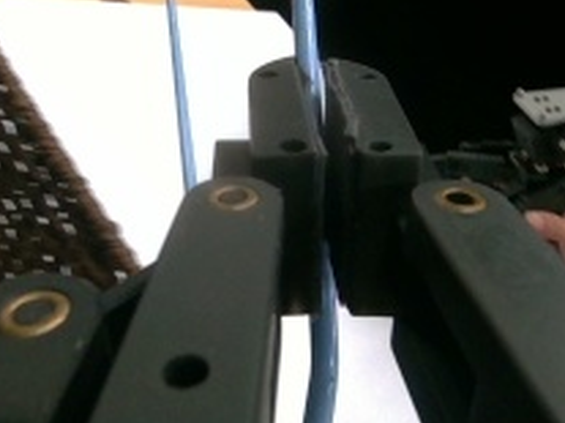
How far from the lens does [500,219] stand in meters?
0.074

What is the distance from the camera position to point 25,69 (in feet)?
1.377

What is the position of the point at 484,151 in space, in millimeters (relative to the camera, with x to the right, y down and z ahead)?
(183, -55, 532)

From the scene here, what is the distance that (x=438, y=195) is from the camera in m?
0.080

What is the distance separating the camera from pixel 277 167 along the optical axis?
0.088 metres

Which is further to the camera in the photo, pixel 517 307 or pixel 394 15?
pixel 394 15

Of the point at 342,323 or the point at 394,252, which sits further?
the point at 342,323

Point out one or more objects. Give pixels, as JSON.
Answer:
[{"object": "blue wire", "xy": [309, 45]}]

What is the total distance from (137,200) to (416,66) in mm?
1130

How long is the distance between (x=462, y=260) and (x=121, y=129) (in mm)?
408

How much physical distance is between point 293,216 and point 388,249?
0.050ft

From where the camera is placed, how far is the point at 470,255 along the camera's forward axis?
0.223 feet

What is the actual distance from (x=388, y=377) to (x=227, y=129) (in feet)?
0.814

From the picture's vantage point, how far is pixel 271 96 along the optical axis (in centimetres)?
10.5

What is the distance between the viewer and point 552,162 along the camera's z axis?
0.469 m

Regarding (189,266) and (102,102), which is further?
(102,102)

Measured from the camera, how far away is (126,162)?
42.4 centimetres

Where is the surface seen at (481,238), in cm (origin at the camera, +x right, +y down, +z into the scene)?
(2.4, 0.3, 7.1)
